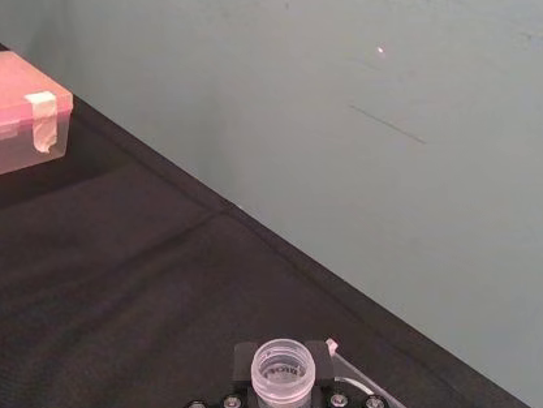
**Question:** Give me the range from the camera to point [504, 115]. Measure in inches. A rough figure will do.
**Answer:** 24in

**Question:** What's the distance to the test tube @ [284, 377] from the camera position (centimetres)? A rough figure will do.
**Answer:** 15cm

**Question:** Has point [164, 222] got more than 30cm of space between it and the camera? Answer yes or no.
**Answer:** yes

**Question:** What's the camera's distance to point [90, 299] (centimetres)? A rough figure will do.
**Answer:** 30cm

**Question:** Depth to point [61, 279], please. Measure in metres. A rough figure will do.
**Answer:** 0.31m

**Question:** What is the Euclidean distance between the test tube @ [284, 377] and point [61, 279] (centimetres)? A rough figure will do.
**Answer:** 21cm

